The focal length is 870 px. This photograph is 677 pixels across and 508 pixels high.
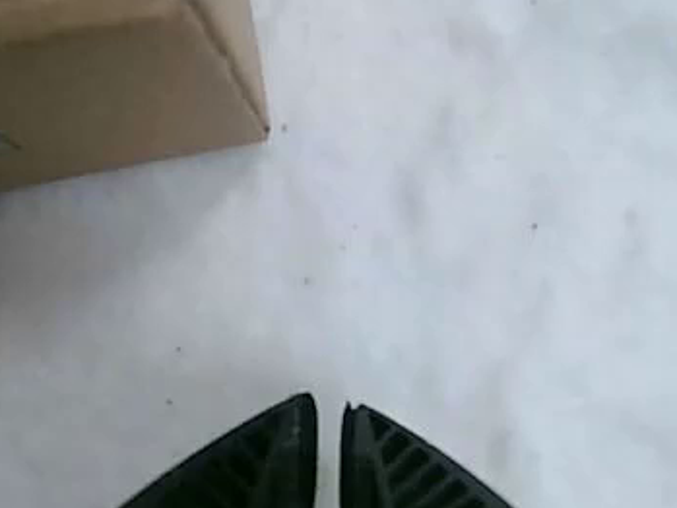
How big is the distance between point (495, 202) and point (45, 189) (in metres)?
0.087

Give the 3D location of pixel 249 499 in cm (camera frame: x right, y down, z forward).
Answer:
(-1.2, 3.2, 11.4)

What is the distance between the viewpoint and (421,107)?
172 mm

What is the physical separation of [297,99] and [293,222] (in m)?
0.024

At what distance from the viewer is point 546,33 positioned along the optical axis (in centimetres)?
17.3

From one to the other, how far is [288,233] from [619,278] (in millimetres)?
63

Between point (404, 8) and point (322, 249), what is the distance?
1.91 inches

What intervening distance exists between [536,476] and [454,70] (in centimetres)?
7.9

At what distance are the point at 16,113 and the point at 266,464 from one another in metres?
0.061

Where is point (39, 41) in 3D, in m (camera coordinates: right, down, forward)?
(-0.035, -0.024, 0.106)

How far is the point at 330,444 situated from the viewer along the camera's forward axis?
162 millimetres

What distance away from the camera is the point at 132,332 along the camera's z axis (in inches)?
6.67

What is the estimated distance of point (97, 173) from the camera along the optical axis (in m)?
0.173

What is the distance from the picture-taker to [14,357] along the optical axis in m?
0.170

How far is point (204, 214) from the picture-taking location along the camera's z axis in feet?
0.564

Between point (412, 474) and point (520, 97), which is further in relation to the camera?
point (520, 97)

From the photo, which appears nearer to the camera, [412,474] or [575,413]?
[412,474]

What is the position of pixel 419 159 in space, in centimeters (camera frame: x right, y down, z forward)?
(1.6, -1.8, 17.0)

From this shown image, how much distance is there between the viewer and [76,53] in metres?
0.111

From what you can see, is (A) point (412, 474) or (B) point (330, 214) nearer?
(A) point (412, 474)

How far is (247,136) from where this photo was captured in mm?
166
